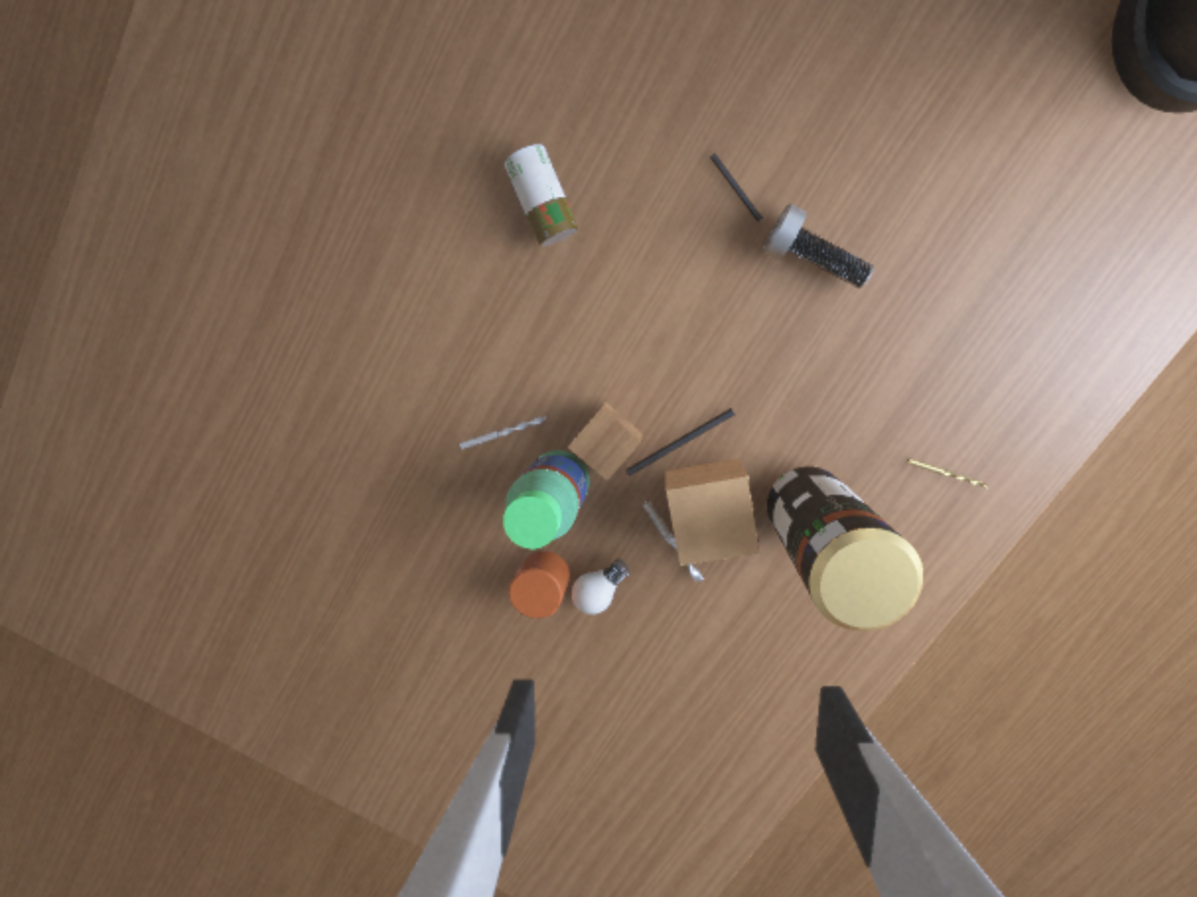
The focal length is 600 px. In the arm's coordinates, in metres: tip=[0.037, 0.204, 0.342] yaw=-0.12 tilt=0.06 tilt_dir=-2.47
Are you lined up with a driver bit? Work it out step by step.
Driver bit: pixel (681, 442)
Spot straight below the gripper: (668, 451)
Error right in the picture ≈ 0.009 m
Error up in the picture ≈ 0.007 m
Picture right, in the arm's axes = (cos(yaw), sin(yaw)) = (cos(-0.12), sin(-0.12)) = (0.993, -0.120)
Picture up, in the arm's axes = (-sin(yaw), cos(yaw)) = (0.120, 0.993)
Move = error right · picture right + error up · picture up = 0.009 · (0.993, -0.120) + 0.007 · (0.120, 0.993) = (0.010, 0.006) m
Goal = tip + move = (0.037, 0.204) + (0.010, 0.006) = (0.047, 0.210) m
Length of the move = √(0.010² + 0.006²) = 0.012 m
Lined up (within 0.02 m)? 0.012 < 0.02, so yes
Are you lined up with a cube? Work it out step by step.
Cube: pixel (710, 511)
Spot straight below the gripper: (668, 451)
Error right in the picture ≈ 0.027 m
Error up in the picture ≈ -0.027 m
Picture right, in the arm's axes = (cos(yaw), sin(yaw)) = (cos(-0.12), sin(-0.12)) = (0.993, -0.120)
Picture up, in the arm's axes = (-sin(yaw), cos(yaw)) = (0.120, 0.993)
Move = error right · picture right + error up · picture up = 0.027 · (0.993, -0.120) + (-0.027) · (0.120, 0.993) = (0.024, -0.030) m
Goal = tip + move = (0.037, 0.204) + (0.024, -0.030) = (0.061, 0.174) m
Length of the move = √(0.024² + (-0.030)²) = 0.038 m
Lined up (within 0.02 m)? 0.038 ≥ 0.02, so no
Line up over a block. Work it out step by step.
Block: pixel (606, 440)
Spot straight below the gripper: (668, 451)
Error right in the picture ≈ -0.039 m
Error up in the picture ≈ 0.012 m
Picture right, in the arm's axes = (cos(yaw), sin(yaw)) = (cos(-0.12), sin(-0.12)) = (0.993, -0.120)
Picture up, in the arm's axes = (-sin(yaw), cos(yaw)) = (0.120, 0.993)
Move = error right · picture right + error up · picture up = -0.039 · (0.993, -0.120) + 0.012 · (0.120, 0.993) = (-0.037, 0.017) m
Goal = tip + move = (0.037, 0.204) + (-0.037, 0.017) = (0.000, 0.221) m
Length of the move = √((-0.037)² + 0.017²) = 0.041 m
Lined up already (within 0.02 m)? 0.041 ≥ 0.02, so no
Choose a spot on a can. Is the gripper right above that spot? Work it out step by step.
Can: pixel (844, 551)
Spot straight below the gripper: (668, 451)
Error right in the picture ≈ 0.083 m
Error up in the picture ≈ -0.017 m
Picture right, in the arm's axes = (cos(yaw), sin(yaw)) = (cos(-0.12), sin(-0.12)) = (0.993, -0.120)
Picture up, in the arm's axes = (-sin(yaw), cos(yaw)) = (0.120, 0.993)
Move = error right · picture right + error up · picture up = 0.083 · (0.993, -0.120) + (-0.017) · (0.120, 0.993) = (0.080, -0.027) m
Goal = tip + move = (0.037, 0.204) + (0.080, -0.027) = (0.117, 0.177) m
Length of the move = √(0.080² + (-0.027)²) = 0.084 m
Lined up (within 0.02 m)? 0.084 ≥ 0.02, so no
